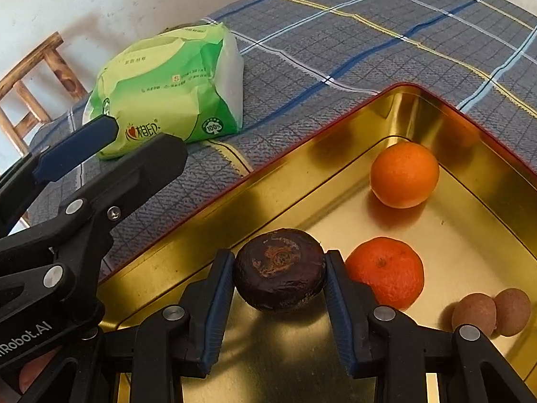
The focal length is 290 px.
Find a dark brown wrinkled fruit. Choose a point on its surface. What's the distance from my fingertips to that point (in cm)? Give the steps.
Where the fingertips would meet: at (279, 261), depth ≈ 12.9 cm
Dark brown wrinkled fruit: at (279, 271), depth ≈ 10.9 cm
Ahead = object depth − fingertip depth = 10.9 − 12.9 = -2.0 cm
Right of the fingertips ≈ 0.0 cm
Down from the fingertips ≈ -0.2 cm
Total distance = √(ahead² + right² + down²) = √((-2.0)² + 0.0² + (-0.2)²) = 2.0 cm
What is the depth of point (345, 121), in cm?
14.4
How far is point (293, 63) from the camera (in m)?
0.258
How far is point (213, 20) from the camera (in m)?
0.350
